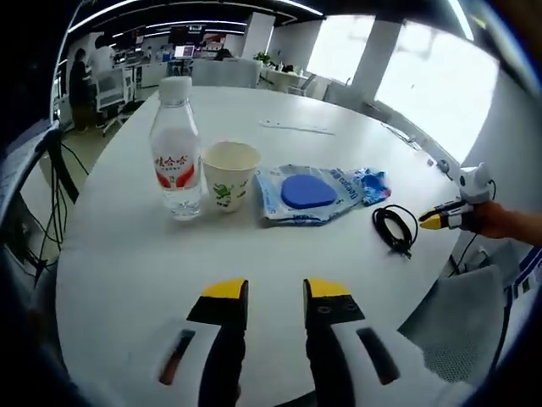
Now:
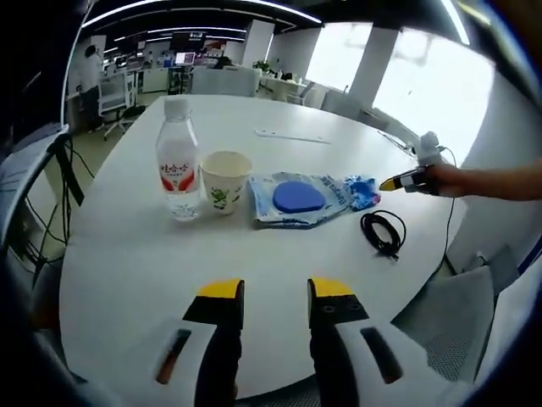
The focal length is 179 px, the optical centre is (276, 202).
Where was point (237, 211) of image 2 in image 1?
[243, 208]
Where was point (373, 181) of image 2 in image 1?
[382, 174]
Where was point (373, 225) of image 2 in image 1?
[386, 220]
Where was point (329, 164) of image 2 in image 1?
[335, 155]
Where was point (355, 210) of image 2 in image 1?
[366, 205]
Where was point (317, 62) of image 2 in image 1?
[318, 54]
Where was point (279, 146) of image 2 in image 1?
[285, 137]
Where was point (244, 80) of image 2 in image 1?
[245, 72]
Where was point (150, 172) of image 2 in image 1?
[147, 168]
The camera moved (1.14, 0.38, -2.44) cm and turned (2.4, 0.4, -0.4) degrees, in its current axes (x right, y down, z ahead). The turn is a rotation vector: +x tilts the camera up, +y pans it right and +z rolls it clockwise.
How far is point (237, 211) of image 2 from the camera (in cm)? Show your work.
Same point in image 1: (243, 208)
Lens distortion: small
Without the rotation = (243, 208) rotated by (-2.4, -0.4, 0.4) degrees = (242, 215)
Shift in x = 242 - 237 = 5 px, too small to triangulate
Depth ≈ 28.6 cm
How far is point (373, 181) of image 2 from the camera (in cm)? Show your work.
Same point in image 1: (382, 174)
Lens distortion: too large to triangulate
Depth ≈ 43.0 cm
